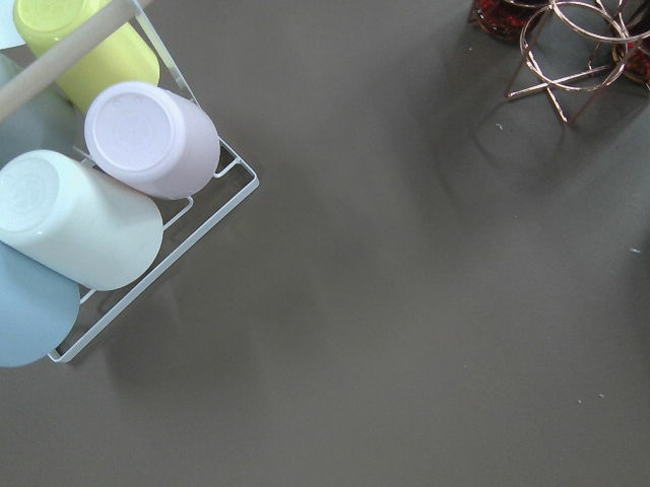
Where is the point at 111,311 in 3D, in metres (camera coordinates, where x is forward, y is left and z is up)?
(0.398, 0.180, -0.055)

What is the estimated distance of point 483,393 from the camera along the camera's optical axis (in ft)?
1.23

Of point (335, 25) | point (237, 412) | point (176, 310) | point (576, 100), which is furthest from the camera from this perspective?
point (335, 25)

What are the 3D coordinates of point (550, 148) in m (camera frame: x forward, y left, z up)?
(0.427, -0.204, 0.089)

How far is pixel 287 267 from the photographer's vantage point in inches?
16.14

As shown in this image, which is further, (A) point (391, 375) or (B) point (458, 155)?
(B) point (458, 155)

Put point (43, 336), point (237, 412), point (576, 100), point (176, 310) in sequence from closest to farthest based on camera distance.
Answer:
point (43, 336)
point (237, 412)
point (176, 310)
point (576, 100)

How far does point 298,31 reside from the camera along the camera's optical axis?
1.558ft

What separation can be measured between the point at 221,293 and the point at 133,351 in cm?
8.7

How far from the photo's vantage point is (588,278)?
0.39 meters

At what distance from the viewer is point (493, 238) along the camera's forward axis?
0.41 m

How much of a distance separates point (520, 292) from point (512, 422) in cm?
10.3

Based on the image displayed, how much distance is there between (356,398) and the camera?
0.38 m

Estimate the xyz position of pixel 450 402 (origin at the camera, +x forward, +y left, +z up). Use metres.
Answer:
(0.373, -0.099, -0.123)

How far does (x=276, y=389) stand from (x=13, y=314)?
0.19 m

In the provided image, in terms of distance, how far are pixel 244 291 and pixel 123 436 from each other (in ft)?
0.49

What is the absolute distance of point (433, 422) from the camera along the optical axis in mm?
369

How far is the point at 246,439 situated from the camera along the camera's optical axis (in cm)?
37.3

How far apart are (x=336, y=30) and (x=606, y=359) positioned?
386mm

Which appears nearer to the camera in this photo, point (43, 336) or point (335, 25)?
point (43, 336)

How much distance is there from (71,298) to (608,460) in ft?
1.34

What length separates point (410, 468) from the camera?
36.1cm
